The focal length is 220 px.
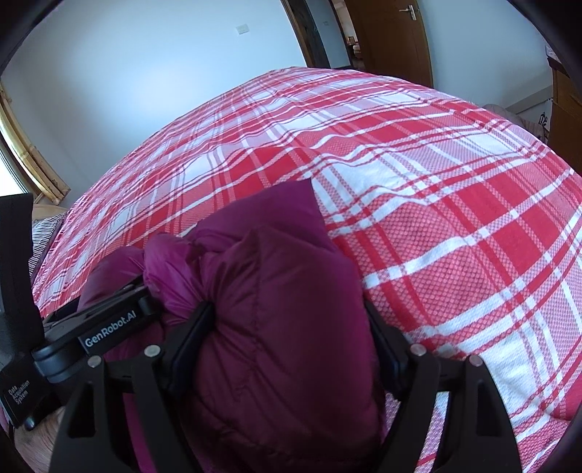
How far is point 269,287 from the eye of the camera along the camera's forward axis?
0.085 m

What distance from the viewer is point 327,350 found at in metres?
0.069

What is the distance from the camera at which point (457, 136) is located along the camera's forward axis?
15.2cm

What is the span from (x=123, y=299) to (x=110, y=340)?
0.98 inches

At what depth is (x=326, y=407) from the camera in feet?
0.190

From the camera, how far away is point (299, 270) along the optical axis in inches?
3.39

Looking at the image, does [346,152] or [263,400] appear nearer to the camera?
[263,400]

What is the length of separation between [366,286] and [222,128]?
0.397 metres

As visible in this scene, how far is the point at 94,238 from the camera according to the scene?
0.312 metres

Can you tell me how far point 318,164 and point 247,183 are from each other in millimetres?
72

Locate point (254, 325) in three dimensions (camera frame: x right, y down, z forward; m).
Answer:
(-0.012, 0.030, 0.082)

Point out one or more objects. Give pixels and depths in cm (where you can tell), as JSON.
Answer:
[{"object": "jacket", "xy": [284, 320], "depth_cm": 7.7}, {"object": "wooden cabinet", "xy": [563, 120]}, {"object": "plaid cover", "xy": [436, 218], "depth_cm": 10.9}]

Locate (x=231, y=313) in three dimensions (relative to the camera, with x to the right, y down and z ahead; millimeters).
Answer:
(-23, 28, 90)

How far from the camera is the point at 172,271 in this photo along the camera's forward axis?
111 mm

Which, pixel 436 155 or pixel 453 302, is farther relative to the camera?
pixel 436 155

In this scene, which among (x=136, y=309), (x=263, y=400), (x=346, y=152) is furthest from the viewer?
(x=346, y=152)

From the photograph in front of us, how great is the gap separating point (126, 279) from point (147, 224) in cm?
12.7

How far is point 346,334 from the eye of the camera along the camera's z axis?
0.243 ft
